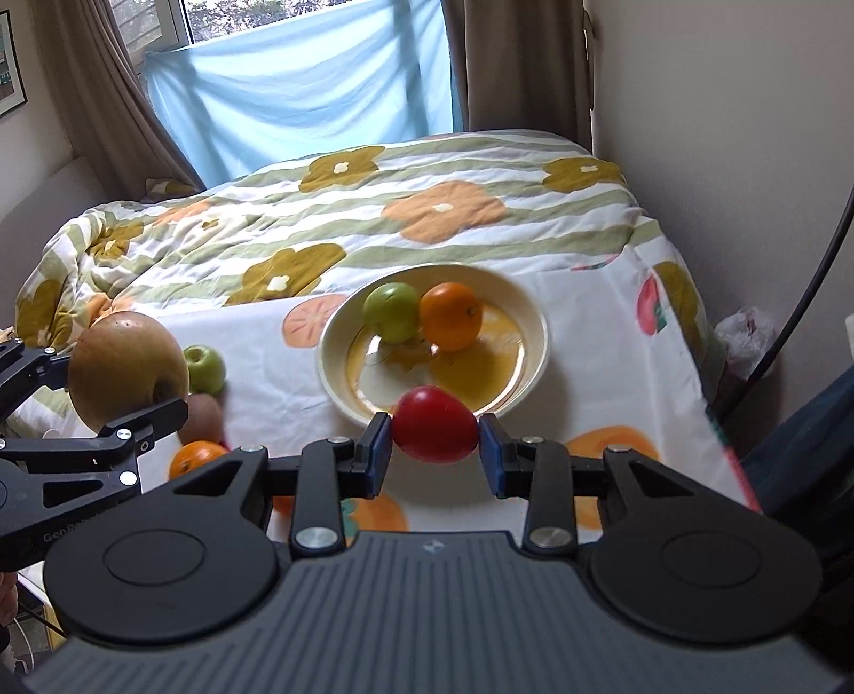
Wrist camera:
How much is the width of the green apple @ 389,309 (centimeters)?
My estimate is 5.1 cm.
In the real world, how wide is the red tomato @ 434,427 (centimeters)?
That'd be about 3.1 cm.
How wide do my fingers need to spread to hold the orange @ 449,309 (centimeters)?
I'd put it at 5.3 cm.
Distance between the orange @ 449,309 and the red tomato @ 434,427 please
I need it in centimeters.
Approximately 20.2 cm.
